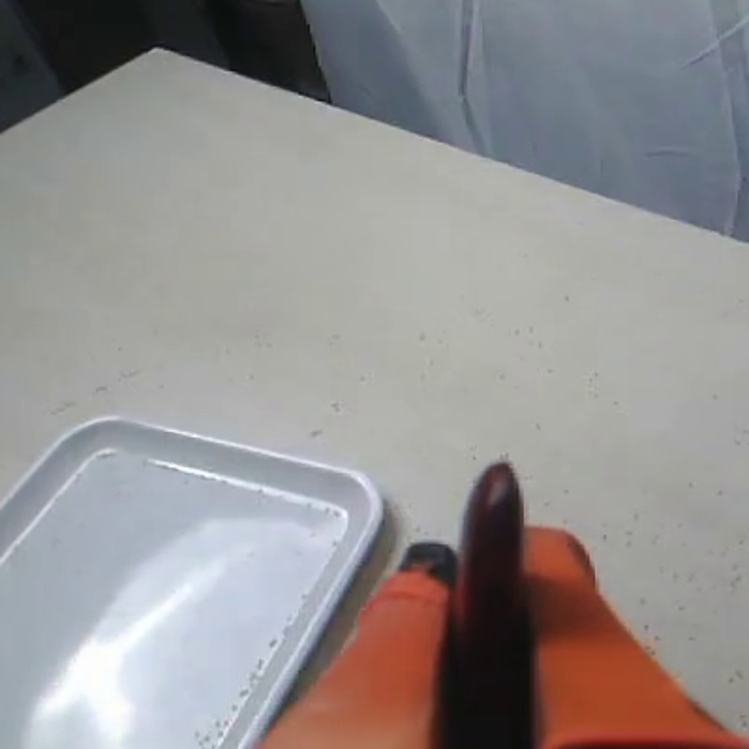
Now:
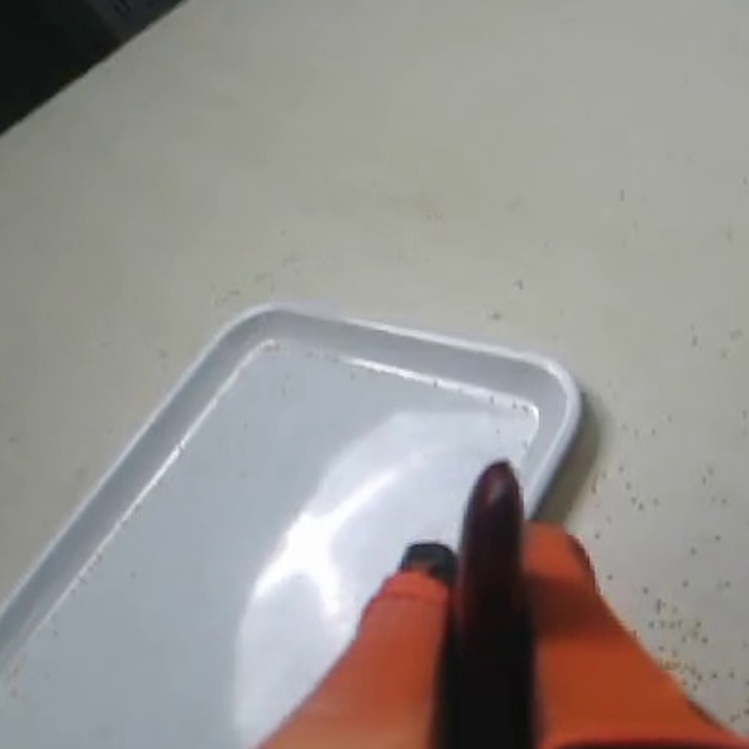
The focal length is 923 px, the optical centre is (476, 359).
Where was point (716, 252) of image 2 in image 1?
[492, 389]
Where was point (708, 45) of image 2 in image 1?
[493, 219]
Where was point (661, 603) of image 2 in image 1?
hidden
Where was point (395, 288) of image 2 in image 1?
[224, 405]
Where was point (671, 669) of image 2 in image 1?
hidden
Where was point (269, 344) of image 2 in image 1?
[106, 452]
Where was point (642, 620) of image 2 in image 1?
hidden
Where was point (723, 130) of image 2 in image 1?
[502, 290]
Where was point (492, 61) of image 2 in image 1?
[316, 211]
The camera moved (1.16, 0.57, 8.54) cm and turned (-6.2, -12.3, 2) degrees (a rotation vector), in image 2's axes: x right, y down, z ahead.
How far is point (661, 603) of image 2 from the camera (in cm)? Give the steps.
In image 1: hidden, so can't triangulate
Depth ≈ 28.9 cm
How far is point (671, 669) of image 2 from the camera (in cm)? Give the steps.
In image 1: hidden, so can't triangulate
Depth ≈ 27.5 cm
